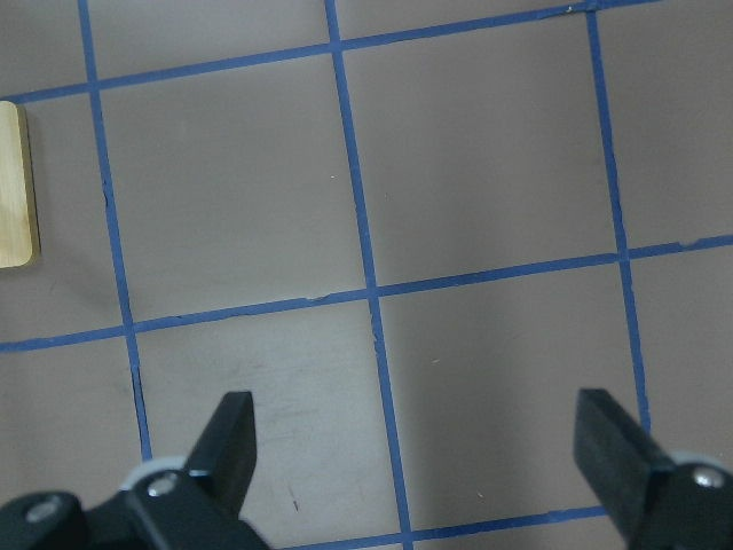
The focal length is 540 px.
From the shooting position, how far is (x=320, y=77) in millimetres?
511

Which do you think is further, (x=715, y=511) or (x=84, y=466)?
(x=84, y=466)

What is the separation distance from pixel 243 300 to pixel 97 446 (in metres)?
0.202

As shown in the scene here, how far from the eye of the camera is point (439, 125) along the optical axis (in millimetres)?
508

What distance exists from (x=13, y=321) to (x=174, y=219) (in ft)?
0.619

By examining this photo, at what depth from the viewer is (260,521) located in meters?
0.516

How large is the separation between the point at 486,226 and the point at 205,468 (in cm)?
43.1

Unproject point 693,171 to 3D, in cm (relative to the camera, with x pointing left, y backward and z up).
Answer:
(-29.8, -50.1, 9.6)

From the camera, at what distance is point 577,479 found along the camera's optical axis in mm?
507

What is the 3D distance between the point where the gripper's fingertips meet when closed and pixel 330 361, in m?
0.361

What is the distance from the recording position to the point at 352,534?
0.514 m

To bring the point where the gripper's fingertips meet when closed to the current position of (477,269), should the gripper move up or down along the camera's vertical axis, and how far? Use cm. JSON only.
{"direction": "up", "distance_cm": 4.2}

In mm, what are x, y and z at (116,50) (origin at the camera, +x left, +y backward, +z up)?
(251, -516, 215)

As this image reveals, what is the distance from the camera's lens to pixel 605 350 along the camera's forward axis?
19.91 inches

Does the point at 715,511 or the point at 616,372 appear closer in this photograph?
the point at 715,511

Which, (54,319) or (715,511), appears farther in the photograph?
(54,319)

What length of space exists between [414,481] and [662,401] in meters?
0.247

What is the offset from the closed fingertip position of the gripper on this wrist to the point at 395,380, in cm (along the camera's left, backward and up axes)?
(-0.7, -35.3, -6.4)

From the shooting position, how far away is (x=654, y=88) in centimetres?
50.2

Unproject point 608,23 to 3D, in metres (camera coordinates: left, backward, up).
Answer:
(-0.219, -0.503, 0.235)

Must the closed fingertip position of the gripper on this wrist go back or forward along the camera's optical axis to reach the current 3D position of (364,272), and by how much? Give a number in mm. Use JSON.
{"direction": "forward", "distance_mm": 353}

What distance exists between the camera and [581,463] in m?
0.141

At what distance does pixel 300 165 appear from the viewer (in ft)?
1.682

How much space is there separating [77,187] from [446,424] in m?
0.423

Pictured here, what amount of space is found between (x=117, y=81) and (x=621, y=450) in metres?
0.549
